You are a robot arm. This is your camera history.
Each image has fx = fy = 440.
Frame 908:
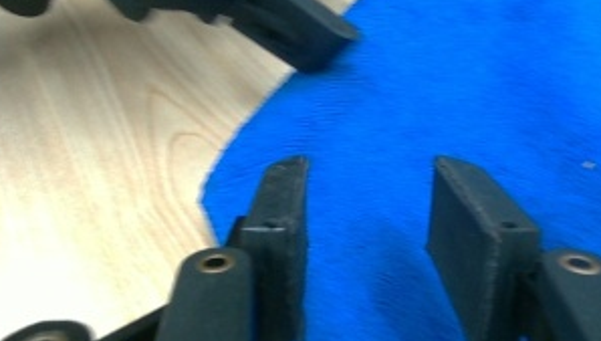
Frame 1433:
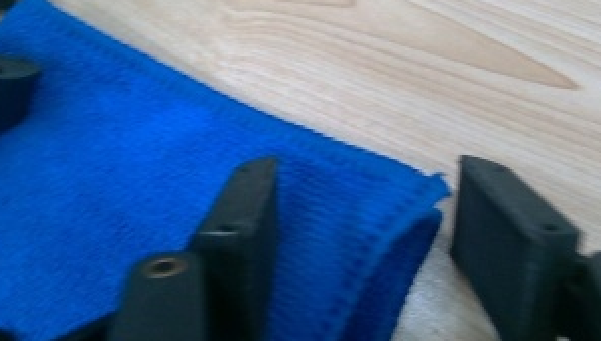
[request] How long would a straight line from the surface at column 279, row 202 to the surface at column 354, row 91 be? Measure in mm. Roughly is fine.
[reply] Approximately 48 mm.
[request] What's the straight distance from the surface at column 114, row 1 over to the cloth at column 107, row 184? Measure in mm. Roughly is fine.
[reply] roughly 84 mm
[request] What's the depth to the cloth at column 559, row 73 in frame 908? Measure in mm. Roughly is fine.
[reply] It's 159 mm away.
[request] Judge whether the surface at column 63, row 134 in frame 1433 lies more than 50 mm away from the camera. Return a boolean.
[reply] True
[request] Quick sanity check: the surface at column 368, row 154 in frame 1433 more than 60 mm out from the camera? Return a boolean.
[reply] True
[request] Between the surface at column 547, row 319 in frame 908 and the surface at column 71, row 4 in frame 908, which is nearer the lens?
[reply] The surface at column 547, row 319 in frame 908, it seems.
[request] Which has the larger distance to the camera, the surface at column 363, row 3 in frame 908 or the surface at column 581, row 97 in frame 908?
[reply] That would be the surface at column 363, row 3 in frame 908.
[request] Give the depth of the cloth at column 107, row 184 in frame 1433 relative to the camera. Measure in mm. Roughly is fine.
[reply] 106 mm, roughly.
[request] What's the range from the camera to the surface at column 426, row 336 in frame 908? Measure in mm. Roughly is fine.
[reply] Maybe 120 mm.
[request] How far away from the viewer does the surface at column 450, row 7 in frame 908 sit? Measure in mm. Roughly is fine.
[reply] Estimated at 187 mm.
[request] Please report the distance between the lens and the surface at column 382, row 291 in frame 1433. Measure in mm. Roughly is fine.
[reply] About 87 mm.
